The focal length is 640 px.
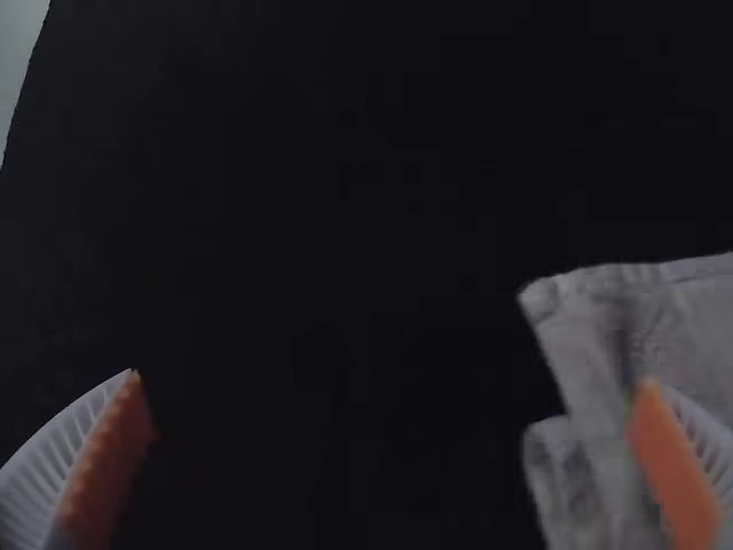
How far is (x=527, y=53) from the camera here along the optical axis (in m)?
0.26

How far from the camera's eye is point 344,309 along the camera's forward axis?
208 millimetres

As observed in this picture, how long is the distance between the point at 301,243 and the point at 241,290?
27 mm

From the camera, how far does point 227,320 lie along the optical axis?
0.21 meters

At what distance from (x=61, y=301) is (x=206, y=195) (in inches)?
2.77

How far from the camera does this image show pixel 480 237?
0.22 meters

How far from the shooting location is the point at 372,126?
0.784ft

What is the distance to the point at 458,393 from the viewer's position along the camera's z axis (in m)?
0.20

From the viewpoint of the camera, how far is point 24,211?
0.731 feet

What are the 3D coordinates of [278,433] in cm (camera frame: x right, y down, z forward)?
(-3.6, 4.6, 19.1)

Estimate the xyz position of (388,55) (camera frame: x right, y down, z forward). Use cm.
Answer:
(-0.3, -9.8, 25.5)

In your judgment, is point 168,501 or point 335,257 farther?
point 335,257

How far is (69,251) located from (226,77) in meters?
0.10

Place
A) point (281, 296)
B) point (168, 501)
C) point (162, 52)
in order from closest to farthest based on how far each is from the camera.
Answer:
point (168, 501) → point (281, 296) → point (162, 52)

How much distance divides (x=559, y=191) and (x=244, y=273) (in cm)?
11.9

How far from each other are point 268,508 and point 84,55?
0.23 metres

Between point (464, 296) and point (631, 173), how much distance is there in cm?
8.9

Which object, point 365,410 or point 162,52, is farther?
point 162,52

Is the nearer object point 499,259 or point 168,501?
point 168,501

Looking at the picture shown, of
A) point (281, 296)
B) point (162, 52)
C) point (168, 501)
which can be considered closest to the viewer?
point (168, 501)

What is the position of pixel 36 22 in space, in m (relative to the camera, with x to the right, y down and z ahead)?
(-0.207, -0.152, 0.274)

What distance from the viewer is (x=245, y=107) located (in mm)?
243

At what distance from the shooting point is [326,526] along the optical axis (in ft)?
0.59
